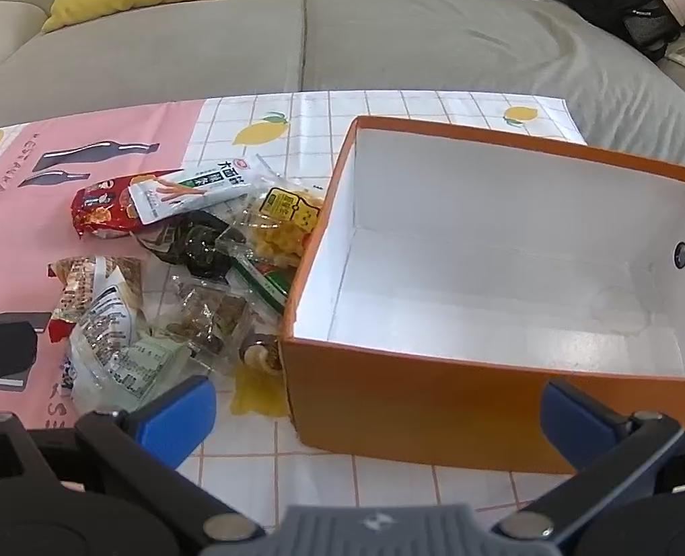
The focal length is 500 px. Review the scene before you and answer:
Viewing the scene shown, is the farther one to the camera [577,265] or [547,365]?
[577,265]

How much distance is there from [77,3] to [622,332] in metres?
1.196

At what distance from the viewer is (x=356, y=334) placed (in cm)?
37.4

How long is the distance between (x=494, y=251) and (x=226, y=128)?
35.6 centimetres

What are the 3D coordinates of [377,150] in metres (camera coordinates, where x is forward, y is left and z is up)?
(0.387, -0.027, 0.100)

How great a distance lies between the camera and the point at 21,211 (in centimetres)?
48.3

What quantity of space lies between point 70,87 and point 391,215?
2.031ft

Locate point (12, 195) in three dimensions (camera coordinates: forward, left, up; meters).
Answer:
(0.504, 0.398, 0.094)

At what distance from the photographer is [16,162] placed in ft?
1.832

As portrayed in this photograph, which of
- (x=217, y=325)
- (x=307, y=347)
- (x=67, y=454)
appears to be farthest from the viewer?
(x=217, y=325)

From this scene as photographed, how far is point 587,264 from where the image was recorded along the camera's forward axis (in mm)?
420

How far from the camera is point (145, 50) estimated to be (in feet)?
2.527

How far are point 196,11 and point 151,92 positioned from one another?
1.075ft

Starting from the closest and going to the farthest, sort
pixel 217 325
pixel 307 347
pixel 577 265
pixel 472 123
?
pixel 307 347 → pixel 217 325 → pixel 577 265 → pixel 472 123

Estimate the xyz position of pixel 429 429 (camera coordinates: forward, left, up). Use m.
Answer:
(0.265, -0.047, -0.084)

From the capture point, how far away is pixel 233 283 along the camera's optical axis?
0.412 meters

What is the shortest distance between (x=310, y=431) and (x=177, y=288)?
0.186m

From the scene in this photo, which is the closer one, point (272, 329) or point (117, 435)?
point (117, 435)

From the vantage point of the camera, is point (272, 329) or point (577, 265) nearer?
point (272, 329)

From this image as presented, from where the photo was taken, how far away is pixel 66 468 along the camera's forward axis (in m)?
0.081

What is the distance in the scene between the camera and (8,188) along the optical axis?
51.7cm

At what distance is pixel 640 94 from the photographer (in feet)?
2.376

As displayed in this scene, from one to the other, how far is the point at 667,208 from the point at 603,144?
0.424 metres
